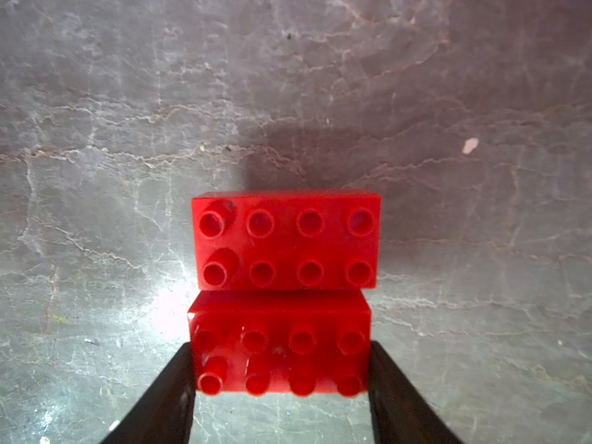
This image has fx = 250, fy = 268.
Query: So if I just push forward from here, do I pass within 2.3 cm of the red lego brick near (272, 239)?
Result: No.
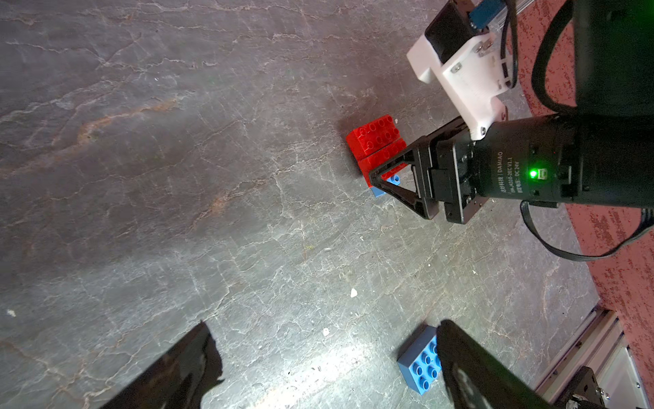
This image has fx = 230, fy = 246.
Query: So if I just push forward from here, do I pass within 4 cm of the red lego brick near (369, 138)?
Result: No.
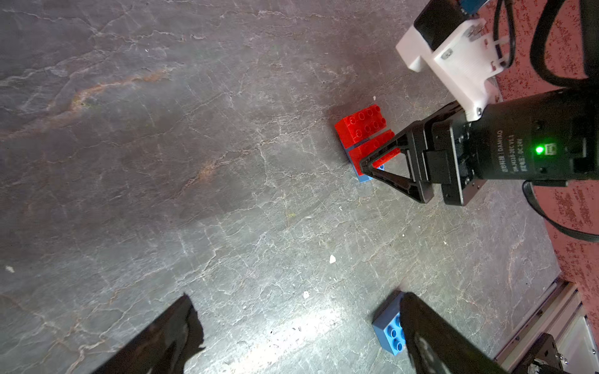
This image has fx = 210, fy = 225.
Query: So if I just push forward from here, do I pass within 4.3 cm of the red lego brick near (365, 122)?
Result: No.
